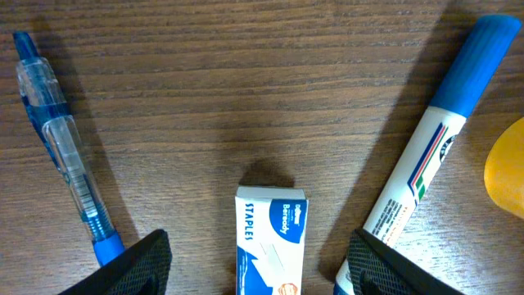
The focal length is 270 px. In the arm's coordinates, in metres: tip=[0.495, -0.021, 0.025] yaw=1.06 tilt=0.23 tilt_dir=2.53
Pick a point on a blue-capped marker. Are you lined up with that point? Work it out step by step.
Blue-capped marker: pixel (495, 29)
Spot straight below the gripper: (259, 219)
Gap right in the picture ≈ 0.088 m
Gap up in the picture ≈ 0.076 m
Picture right, in the arm's axes = (cos(yaw), sin(yaw)) = (cos(1.06), sin(1.06)) = (0.489, 0.872)
Picture up, in the arm's axes = (-sin(yaw), cos(yaw)) = (-0.872, 0.489)
Move = gap right × picture right + gap up × picture up = 0.088 × (0.489, 0.872) + 0.076 × (-0.872, 0.489) = (-0.023, 0.114) m
New position = tip + move = (0.495, -0.021) + (-0.023, 0.114) = (0.472, 0.093) m
Distance to move = √((-0.023)² + 0.114²) = 0.116 m
Lined up (within 0.02 m)? 0.116 ≥ 0.02, so no
